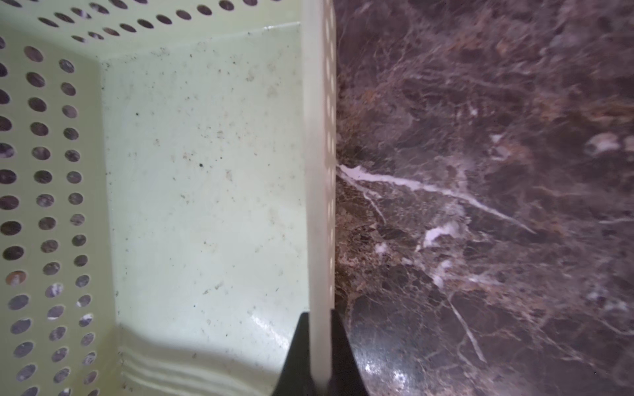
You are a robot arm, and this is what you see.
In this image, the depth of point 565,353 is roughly 14.4 cm.
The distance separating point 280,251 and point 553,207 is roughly 17.9 cm.
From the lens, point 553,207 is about 14.1 cm away.
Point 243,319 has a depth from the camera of 16.3 cm.
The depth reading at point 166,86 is 16.1 cm.
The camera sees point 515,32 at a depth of 14.1 cm.
